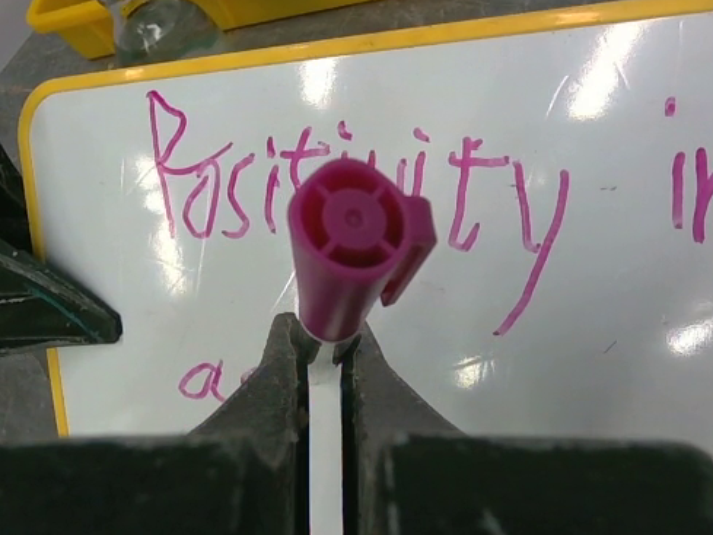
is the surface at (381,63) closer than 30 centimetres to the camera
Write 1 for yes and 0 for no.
1
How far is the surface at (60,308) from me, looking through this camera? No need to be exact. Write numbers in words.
Twenty-four centimetres.
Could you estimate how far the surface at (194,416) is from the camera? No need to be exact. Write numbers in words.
Twenty-four centimetres.
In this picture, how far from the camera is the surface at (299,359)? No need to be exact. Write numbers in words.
Twelve centimetres.
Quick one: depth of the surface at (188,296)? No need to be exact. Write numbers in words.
Twenty-three centimetres.
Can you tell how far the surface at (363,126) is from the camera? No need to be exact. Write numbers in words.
Nineteen centimetres.
